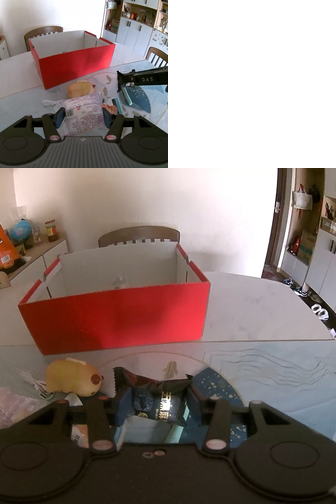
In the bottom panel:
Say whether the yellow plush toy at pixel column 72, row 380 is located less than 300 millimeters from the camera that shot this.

Yes

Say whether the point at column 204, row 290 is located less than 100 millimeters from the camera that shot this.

No

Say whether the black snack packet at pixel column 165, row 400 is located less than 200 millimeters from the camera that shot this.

Yes

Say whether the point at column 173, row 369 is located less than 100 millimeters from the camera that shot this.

No

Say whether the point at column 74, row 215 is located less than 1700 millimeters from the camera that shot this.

Yes

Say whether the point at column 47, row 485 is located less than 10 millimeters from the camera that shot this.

No

